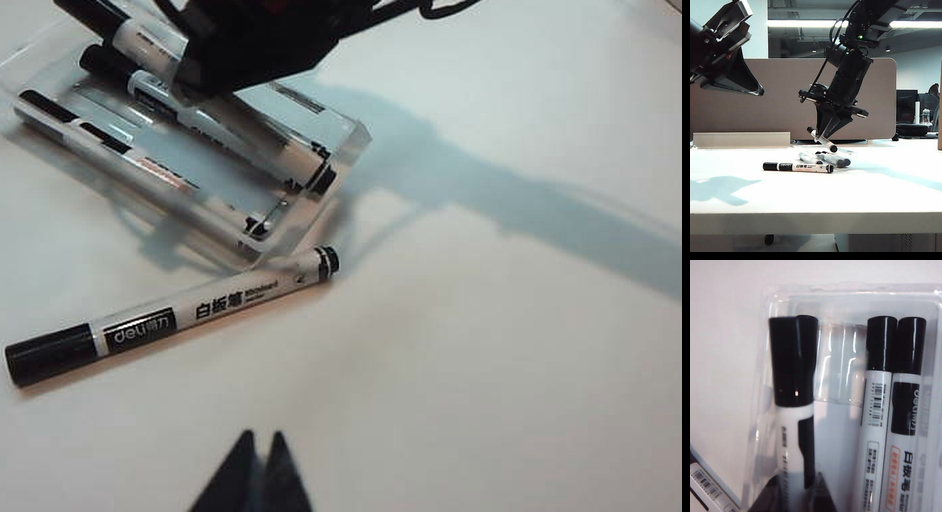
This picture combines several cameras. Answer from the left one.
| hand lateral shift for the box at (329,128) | right: 1.2 centimeters |
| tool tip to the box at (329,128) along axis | 24.4 centimeters |
